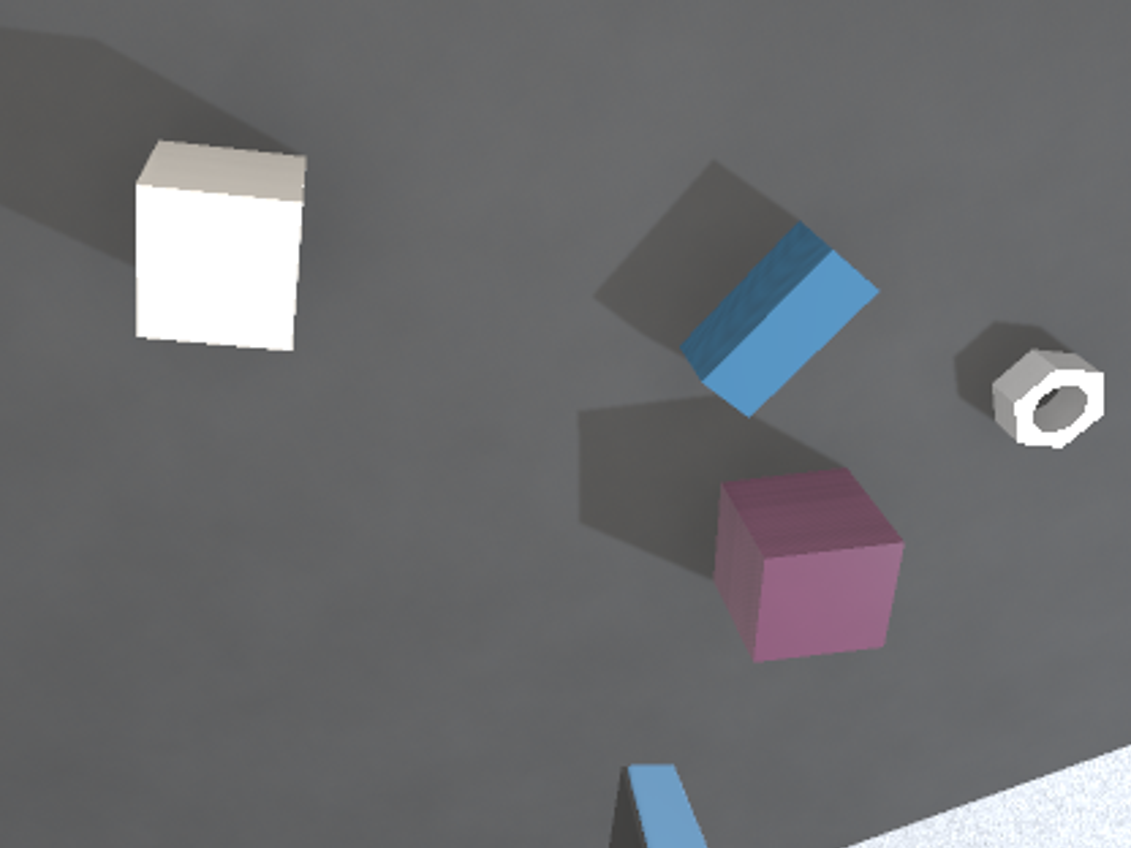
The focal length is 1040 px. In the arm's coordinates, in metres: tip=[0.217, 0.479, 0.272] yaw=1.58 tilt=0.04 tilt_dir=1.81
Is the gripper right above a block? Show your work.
Block: at (218, 245)
Going straight down, the gripper lands at: (307, 158)
Error right in the picture ≈ -0.025 m
Error up in the picture ≈ -0.012 m
Picture right, in the arm's axes = (cos(yaw), sin(yaw)) = (cos(1.58), sin(1.58)) = (-0.009, 1.000)
Picture up, in the arm's axes = (-sin(yaw), cos(yaw)) = (-1.000, -0.009)
Move = error right × picture right + error up × picture up = -0.025 × (-0.009, 1.000) + (-0.012) × (-1.000, -0.009) = (0.012, -0.025) m
New position = tip + move = (0.217, 0.479) + (0.012, -0.025) = (0.229, 0.454) m
Length of the move = √(0.012² + (-0.025)²) = 0.028 m
Lined up (within 0.02 m)? 0.028 ≥ 0.02, so no
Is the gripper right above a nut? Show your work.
Nut: at (1058, 409)
Going straight down, the gripper lands at: (307, 158)
Error right in the picture ≈ 0.288 m
Error up in the picture ≈ -0.101 m
Picture right, in the arm's axes = (cos(yaw), sin(yaw)) = (cos(1.58), sin(1.58)) = (-0.009, 1.000)
Picture up, in the arm's axes = (-sin(yaw), cos(yaw)) = (-1.000, -0.009)
Move = error right × picture right + error up × picture up = 0.288 × (-0.009, 1.000) + (-0.101) × (-1.000, -0.009) = (0.098, 0.289) m
New position = tip + move = (0.217, 0.479) + (0.098, 0.289) = (0.315, 0.768) m
Length of the move = √(0.098² + 0.289²) = 0.305 m
Lined up (within 0.02 m)? 0.305 ≥ 0.02, so no
